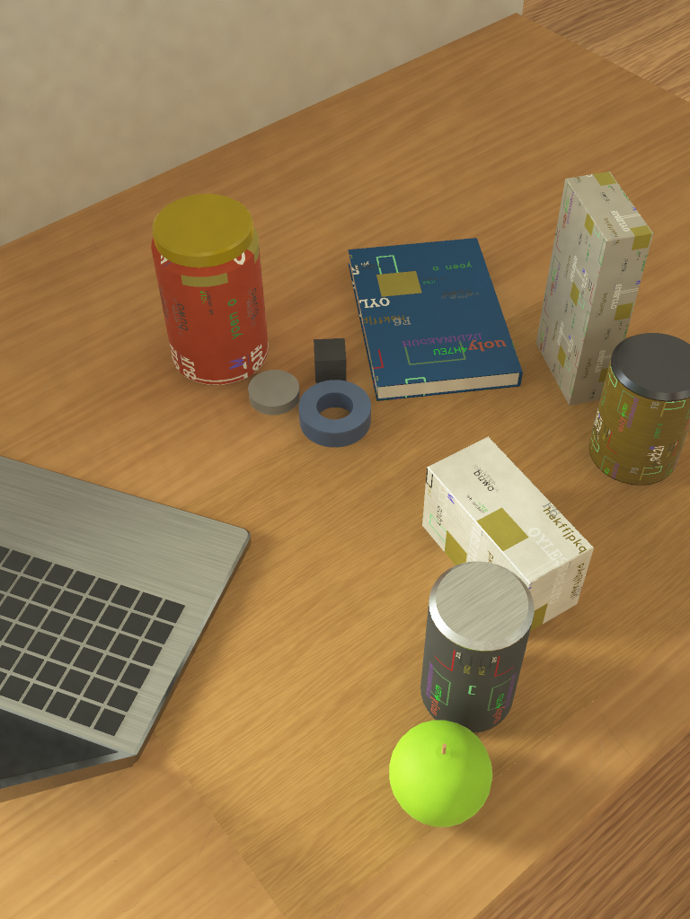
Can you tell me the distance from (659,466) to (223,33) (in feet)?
2.120

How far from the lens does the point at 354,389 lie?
3.006 feet

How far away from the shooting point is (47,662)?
0.753 meters

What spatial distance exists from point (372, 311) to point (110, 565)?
0.349 m

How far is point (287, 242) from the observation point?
107.9 centimetres

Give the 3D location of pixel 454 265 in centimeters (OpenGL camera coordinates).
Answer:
(10.7, 19.1, -102.4)

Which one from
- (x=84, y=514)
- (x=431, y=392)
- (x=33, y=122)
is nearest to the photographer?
(x=84, y=514)

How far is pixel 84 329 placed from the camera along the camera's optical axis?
3.272 ft

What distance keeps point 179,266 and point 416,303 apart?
0.247 meters

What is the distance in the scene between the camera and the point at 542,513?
0.756 meters

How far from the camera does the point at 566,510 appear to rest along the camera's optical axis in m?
0.853

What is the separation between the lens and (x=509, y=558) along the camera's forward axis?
0.732 m

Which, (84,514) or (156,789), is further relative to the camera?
(84,514)

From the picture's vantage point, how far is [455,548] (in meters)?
0.804

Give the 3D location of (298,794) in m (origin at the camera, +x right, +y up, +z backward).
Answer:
(-0.031, -0.225, -0.701)

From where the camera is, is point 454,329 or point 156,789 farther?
point 454,329

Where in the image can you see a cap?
(274, 392)

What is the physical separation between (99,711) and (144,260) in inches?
19.89
